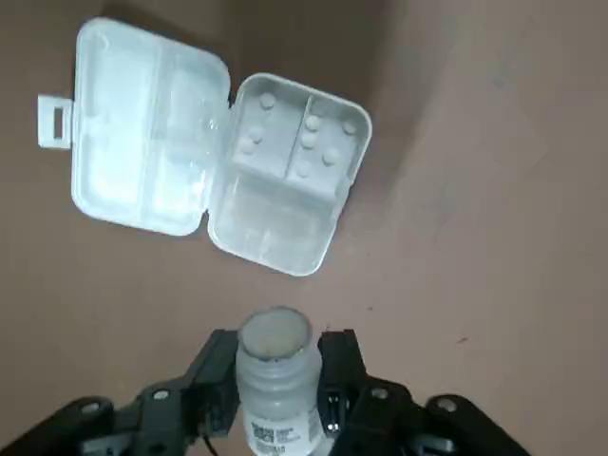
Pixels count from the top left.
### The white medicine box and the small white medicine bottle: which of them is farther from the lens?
The white medicine box

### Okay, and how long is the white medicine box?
16.2 centimetres

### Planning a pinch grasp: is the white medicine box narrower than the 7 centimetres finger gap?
No

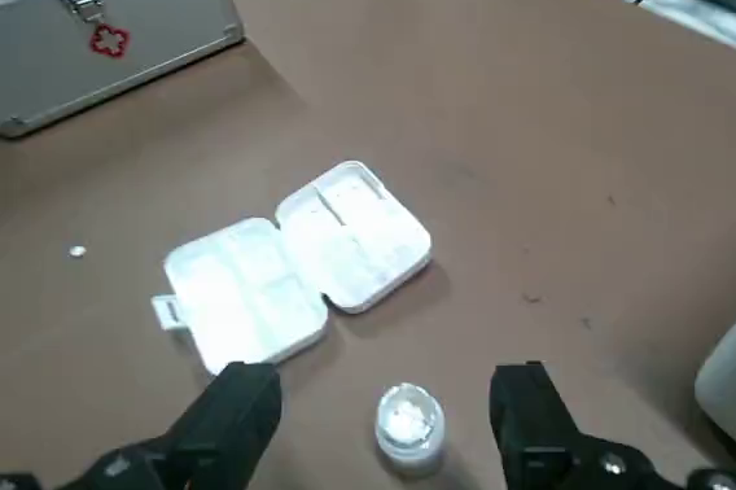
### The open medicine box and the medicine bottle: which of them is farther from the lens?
The open medicine box

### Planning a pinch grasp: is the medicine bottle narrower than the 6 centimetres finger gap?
Yes

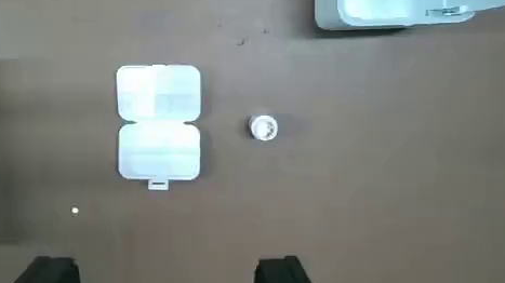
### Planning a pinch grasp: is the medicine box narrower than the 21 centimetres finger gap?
Yes

